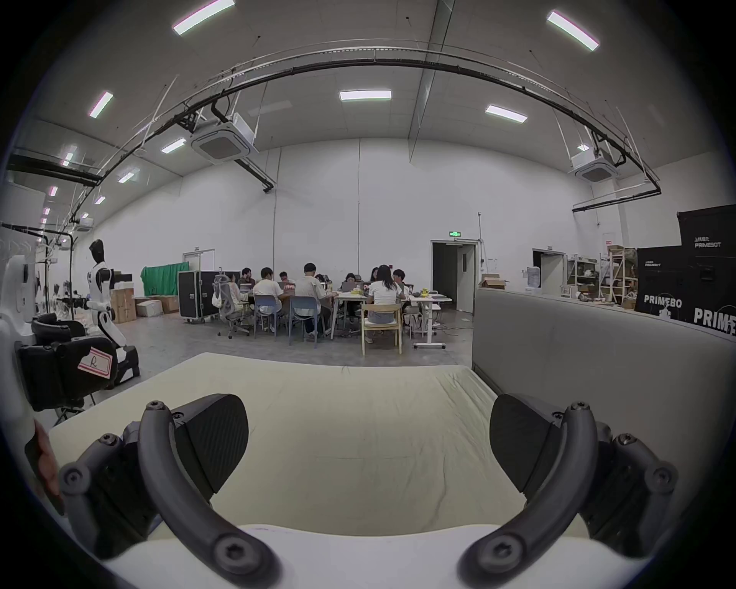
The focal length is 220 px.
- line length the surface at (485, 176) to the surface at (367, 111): 4.17 m
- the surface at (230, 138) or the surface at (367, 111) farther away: the surface at (367, 111)
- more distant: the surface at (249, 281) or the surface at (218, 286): the surface at (249, 281)
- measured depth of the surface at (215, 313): 4.82 m
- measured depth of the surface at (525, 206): 5.76 m
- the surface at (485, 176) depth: 5.72 m
